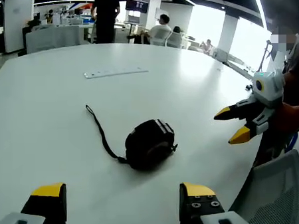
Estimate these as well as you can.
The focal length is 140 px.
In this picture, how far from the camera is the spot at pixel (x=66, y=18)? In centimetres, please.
324.8 cm.
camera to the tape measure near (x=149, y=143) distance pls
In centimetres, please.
22.2 cm.
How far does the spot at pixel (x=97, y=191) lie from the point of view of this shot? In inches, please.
7.6 in.
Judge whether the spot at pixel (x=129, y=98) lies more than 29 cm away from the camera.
Yes.
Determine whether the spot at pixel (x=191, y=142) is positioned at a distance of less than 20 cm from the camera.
No.
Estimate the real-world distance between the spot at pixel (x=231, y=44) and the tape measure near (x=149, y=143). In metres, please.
5.561 m.
